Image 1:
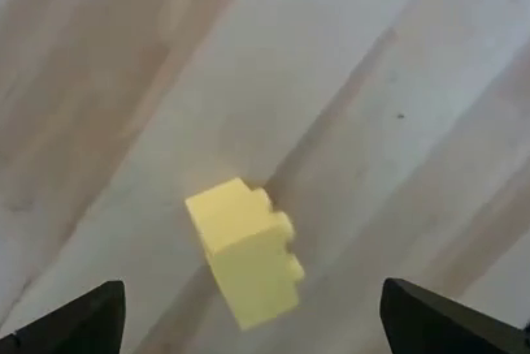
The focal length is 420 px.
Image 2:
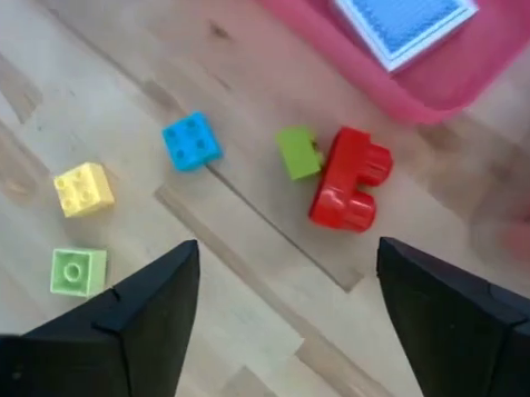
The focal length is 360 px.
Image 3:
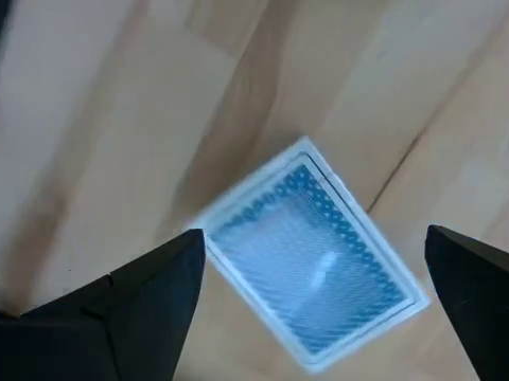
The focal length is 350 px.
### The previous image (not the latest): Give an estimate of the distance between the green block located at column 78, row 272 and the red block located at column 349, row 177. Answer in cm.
20.4 centimeters

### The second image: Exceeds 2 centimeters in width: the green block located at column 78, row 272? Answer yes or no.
yes

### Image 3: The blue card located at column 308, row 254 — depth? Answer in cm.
15.0 centimeters

